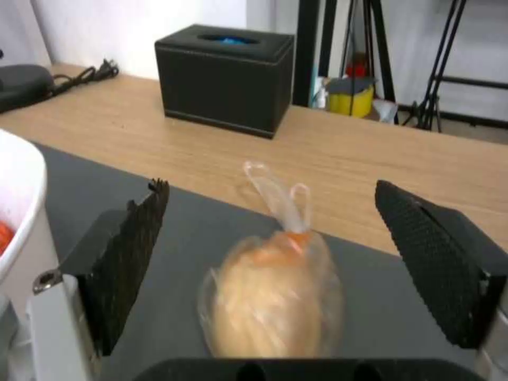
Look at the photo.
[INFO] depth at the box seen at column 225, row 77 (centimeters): 37.0
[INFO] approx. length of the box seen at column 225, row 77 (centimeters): 21.4
